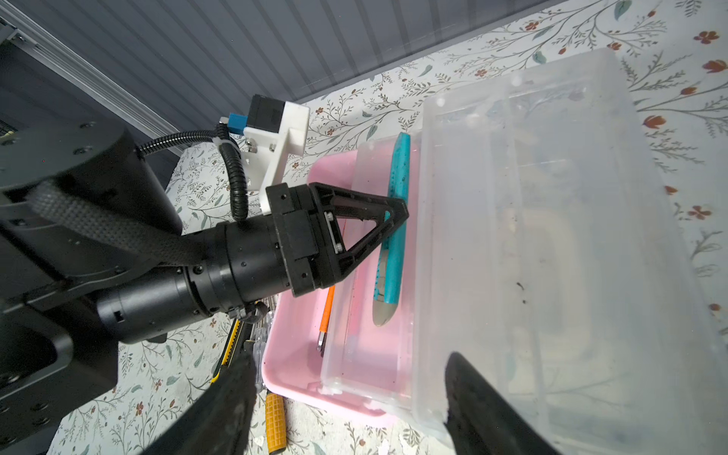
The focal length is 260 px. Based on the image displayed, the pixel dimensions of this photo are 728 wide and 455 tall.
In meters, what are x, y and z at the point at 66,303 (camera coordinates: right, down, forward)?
(-0.146, 0.039, 0.130)

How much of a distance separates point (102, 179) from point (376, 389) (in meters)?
0.200

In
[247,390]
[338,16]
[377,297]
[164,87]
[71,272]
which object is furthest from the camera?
[164,87]

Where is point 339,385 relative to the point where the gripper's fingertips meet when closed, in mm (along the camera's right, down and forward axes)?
(-8, 69, 104)

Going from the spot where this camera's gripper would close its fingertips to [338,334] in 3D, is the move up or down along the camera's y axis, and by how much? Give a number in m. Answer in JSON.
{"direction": "down", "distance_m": 0.042}

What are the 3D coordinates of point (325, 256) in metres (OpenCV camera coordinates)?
(-0.017, 0.021, 0.162)

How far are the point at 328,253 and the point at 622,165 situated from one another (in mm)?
183

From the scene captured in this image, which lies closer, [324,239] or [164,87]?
[324,239]

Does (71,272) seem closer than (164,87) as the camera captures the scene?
Yes

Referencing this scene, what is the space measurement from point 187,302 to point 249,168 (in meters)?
0.097

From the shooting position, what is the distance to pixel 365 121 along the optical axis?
0.455 m

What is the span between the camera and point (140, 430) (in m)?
0.403

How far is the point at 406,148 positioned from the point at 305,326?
23.6cm

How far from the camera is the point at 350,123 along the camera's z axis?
0.472 meters

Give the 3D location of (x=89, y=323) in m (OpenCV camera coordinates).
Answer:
(-0.144, 0.053, 0.141)

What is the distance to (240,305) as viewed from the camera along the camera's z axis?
169 millimetres

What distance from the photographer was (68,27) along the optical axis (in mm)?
532

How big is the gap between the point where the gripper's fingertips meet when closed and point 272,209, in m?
0.094

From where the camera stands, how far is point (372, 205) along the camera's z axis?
0.193 meters

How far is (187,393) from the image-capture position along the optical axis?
390 mm

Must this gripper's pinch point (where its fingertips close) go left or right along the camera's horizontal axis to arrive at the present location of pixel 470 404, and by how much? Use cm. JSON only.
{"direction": "right", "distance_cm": 3.6}

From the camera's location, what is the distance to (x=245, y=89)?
62.2cm

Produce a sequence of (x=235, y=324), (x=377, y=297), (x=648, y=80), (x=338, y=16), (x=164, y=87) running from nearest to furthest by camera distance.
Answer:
1. (x=377, y=297)
2. (x=648, y=80)
3. (x=235, y=324)
4. (x=338, y=16)
5. (x=164, y=87)

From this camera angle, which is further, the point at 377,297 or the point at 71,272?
the point at 377,297

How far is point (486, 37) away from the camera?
15.94 inches

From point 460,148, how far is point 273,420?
1.088ft

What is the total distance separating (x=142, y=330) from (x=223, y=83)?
618 millimetres
